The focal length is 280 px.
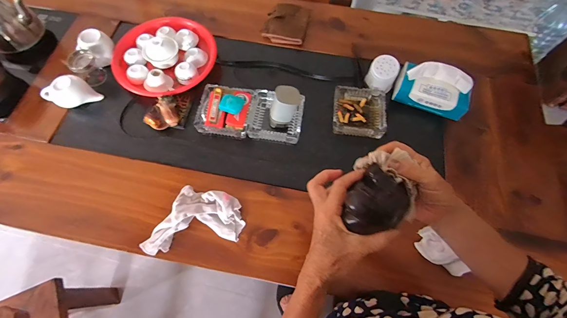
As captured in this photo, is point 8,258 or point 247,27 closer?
point 247,27

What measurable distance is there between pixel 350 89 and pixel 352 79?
0.154 ft

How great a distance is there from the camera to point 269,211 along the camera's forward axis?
1.935 ft

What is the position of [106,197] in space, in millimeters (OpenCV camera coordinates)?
(-376, 82, 604)

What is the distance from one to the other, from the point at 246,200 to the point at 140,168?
0.249 metres

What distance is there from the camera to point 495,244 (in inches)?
14.17

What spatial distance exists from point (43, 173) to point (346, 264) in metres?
0.678

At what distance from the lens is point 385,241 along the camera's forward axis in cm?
31.9

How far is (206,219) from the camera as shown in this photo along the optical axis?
0.566m

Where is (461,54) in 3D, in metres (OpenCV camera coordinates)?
(0.485, -0.287, 0.777)

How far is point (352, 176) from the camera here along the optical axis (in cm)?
35.4

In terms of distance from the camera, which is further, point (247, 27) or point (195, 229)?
point (247, 27)

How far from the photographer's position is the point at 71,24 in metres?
0.821

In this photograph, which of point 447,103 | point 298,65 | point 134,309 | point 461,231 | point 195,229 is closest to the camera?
point 461,231

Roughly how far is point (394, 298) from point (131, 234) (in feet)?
1.645

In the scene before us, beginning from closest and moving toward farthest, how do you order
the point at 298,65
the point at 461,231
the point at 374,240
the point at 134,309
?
1. the point at 374,240
2. the point at 461,231
3. the point at 298,65
4. the point at 134,309

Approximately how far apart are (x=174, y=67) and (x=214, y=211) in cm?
39.3

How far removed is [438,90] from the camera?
643 millimetres

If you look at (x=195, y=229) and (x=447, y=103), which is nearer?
(x=195, y=229)

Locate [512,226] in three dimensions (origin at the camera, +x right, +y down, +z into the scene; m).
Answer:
(0.474, 0.141, 0.590)

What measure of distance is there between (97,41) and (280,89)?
0.475m

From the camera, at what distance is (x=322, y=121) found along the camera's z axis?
66.2cm

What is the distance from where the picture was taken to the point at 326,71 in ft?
2.461
